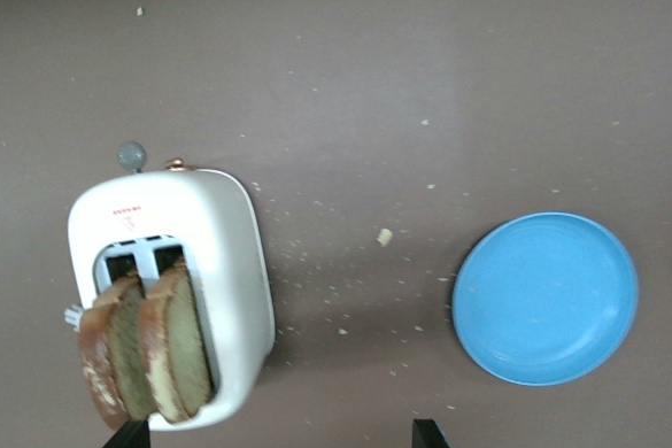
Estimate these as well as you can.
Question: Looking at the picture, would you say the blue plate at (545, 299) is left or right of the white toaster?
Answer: Right.

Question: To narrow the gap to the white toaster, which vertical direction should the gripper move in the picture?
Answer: Up.

